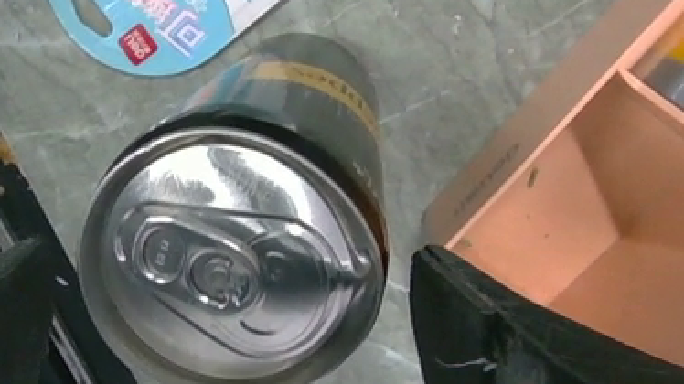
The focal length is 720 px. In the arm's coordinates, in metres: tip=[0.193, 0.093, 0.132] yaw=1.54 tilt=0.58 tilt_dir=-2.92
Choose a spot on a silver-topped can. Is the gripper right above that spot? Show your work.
Silver-topped can: at (235, 251)
Spot straight below the gripper: (243, 249)
Error right in the image ≈ 0.002 m
Error up in the image ≈ 0.010 m
Image right, in the arm's axes = (cos(yaw), sin(yaw)) = (cos(1.54), sin(1.54)) = (0.031, 1.000)
Image up, in the arm's axes = (-sin(yaw), cos(yaw)) = (-1.000, 0.031)
Move = error right × image right + error up × image up = 0.002 × (0.031, 1.000) + 0.010 × (-1.000, 0.031) = (-0.010, 0.002) m
Target = tip + move = (0.193, 0.093) + (-0.010, 0.002) = (0.183, 0.095) m
Distance to move = √((-0.010)² + 0.002²) = 0.010 m
Lined up (within 0.02 m)? 0.010 < 0.02, so yes
